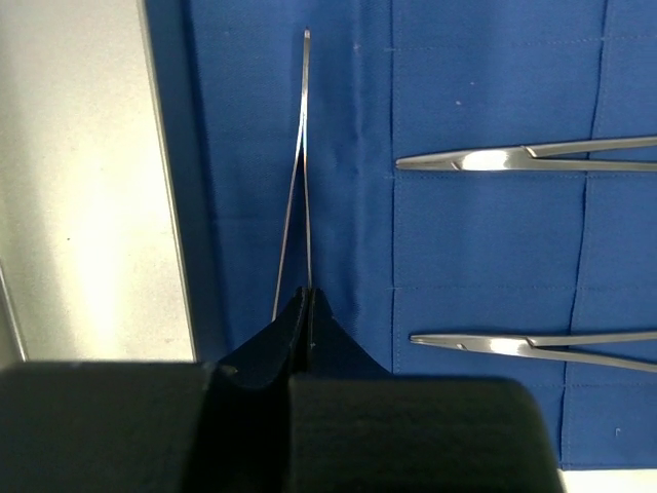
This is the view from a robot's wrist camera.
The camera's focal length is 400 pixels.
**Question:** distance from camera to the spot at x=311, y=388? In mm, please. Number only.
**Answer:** 33

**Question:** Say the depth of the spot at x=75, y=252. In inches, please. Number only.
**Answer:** 6.1

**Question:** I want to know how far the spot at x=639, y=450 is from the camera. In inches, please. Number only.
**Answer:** 6.3

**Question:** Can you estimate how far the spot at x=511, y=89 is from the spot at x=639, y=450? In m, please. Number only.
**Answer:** 0.151

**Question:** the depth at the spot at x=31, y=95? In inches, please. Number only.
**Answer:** 5.5

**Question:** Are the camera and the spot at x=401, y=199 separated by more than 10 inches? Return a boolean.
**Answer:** false

